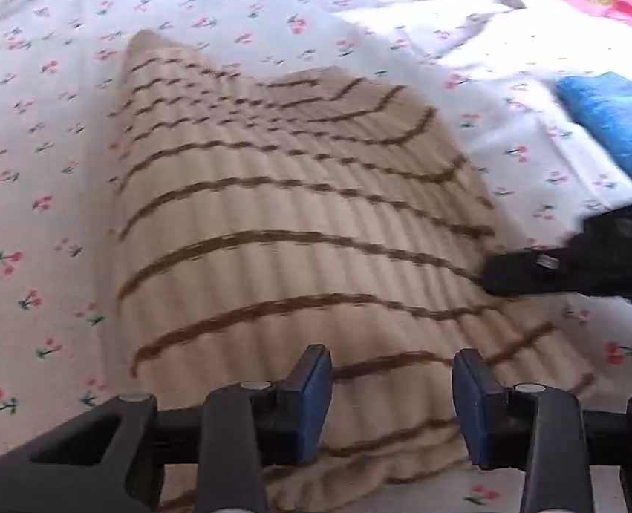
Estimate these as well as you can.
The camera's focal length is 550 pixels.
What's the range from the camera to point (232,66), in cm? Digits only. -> 39.3
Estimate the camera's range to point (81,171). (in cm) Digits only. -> 29.5
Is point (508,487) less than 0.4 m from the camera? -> yes
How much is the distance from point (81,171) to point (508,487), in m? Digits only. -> 0.270
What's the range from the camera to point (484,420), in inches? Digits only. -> 3.8
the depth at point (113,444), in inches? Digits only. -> 3.1
